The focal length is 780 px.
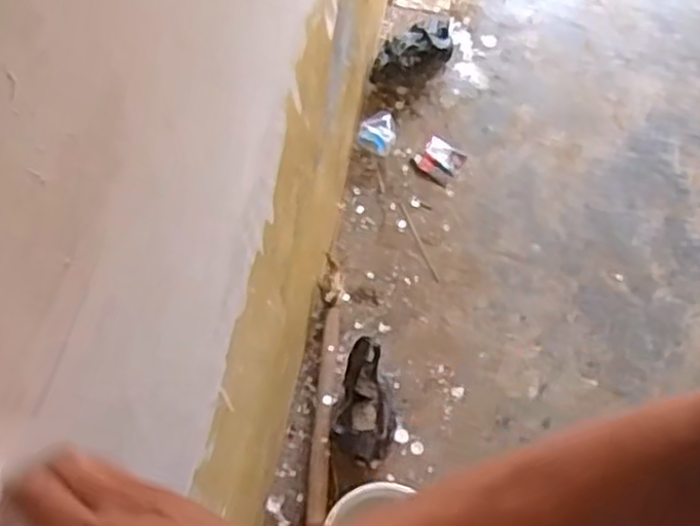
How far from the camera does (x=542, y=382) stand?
54.26 inches

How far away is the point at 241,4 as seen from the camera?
0.730 metres

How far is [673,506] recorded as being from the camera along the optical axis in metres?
0.327

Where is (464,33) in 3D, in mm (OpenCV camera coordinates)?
(247, -493, 1661)

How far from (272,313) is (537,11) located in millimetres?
1010

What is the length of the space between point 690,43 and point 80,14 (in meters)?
1.518

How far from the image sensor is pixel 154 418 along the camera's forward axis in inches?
28.29

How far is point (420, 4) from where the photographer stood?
170.7 centimetres

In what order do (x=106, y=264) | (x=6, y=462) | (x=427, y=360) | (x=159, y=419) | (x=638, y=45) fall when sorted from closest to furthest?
1. (x=6, y=462)
2. (x=106, y=264)
3. (x=159, y=419)
4. (x=427, y=360)
5. (x=638, y=45)

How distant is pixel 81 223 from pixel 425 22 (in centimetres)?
131.2

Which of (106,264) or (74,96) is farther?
(106,264)

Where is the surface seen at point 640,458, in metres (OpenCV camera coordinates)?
(0.127, 0.085, 0.332)

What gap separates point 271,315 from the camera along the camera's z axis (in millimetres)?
1100

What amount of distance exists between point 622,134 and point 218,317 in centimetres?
103.8

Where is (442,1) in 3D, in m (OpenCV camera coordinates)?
(0.205, -0.573, 1.698)

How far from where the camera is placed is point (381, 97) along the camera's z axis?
1587mm

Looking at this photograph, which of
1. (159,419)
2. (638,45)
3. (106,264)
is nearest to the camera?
(106,264)

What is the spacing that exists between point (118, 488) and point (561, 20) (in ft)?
5.157

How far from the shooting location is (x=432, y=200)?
1.514 metres

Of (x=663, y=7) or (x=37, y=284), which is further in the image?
(x=663, y=7)

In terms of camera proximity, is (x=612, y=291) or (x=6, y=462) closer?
(x=6, y=462)

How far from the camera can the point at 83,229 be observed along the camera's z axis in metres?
0.514

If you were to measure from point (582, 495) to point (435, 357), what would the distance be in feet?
3.487
